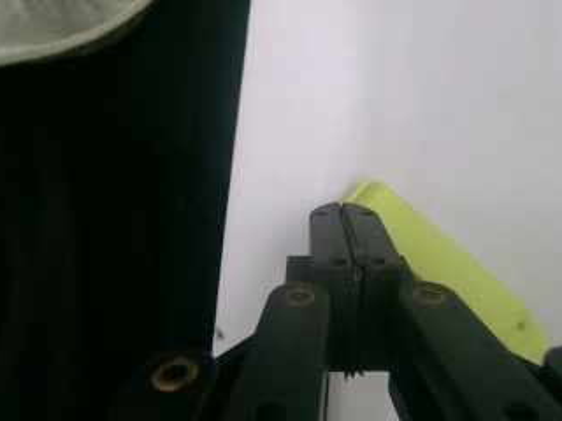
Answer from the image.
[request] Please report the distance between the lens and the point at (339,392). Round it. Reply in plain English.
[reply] The photo places the point at (339,392) at a depth of 0.10 m.
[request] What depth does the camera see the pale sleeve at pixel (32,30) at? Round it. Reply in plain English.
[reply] The pale sleeve at pixel (32,30) sits 0.16 m from the camera.
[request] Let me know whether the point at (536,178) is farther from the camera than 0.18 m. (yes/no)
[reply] No.
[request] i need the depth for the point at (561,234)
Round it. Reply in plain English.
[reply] The point at (561,234) sits 0.10 m from the camera.
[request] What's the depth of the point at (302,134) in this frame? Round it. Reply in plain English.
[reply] The camera sees the point at (302,134) at a depth of 0.12 m.
